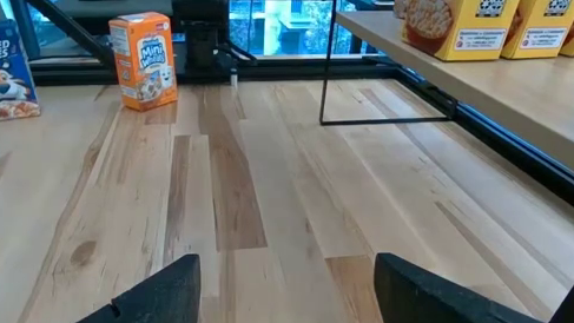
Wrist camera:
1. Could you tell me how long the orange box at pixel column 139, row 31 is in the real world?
12.8 cm
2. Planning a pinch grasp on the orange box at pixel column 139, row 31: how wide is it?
8.3 cm
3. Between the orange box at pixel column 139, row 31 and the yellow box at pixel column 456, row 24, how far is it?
40.6 cm
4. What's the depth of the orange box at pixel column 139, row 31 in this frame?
51.5 cm
